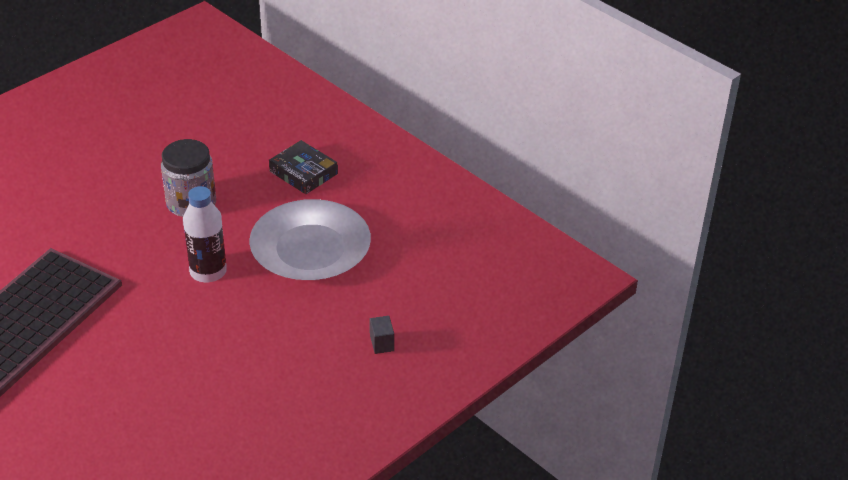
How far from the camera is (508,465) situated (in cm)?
268.0

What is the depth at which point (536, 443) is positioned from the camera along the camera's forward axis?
265.3 centimetres

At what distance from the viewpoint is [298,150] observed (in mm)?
2160

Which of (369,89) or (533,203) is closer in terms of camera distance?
(533,203)

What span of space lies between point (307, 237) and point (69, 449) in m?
0.48

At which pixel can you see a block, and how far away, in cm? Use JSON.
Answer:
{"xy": [382, 334], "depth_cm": 185.4}

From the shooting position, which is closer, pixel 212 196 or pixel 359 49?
pixel 212 196

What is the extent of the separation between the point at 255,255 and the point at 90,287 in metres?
0.23

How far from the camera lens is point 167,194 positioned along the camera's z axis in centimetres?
205.6

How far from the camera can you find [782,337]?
9.677 ft

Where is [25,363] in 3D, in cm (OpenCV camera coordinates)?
(-52.4, 16.3, 183.2)

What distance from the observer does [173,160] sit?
6.626 ft

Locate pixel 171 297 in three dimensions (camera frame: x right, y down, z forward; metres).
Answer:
(-0.354, 0.080, 1.949)

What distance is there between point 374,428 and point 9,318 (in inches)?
20.88

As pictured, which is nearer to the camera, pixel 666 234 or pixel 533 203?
pixel 666 234

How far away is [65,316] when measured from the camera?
1.89m

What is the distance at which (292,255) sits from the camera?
2.01 m

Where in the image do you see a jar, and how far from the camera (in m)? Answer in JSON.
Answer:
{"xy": [186, 173], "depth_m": 2.016}

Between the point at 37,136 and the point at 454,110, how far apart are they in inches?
26.84
